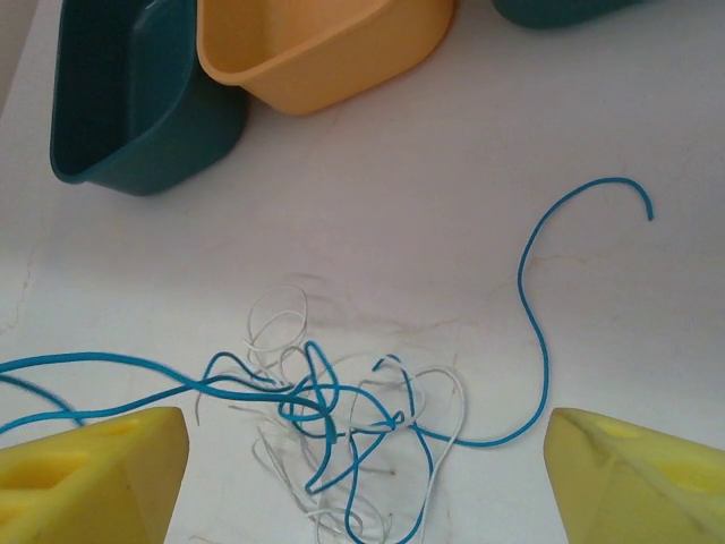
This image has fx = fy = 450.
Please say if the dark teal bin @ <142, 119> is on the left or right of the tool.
left
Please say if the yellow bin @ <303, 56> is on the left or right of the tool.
left
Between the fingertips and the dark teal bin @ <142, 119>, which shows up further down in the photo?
the fingertips
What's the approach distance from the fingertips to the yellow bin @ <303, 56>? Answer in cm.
19.7 centimetres
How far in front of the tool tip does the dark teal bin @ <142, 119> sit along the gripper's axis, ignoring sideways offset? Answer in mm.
359 millimetres
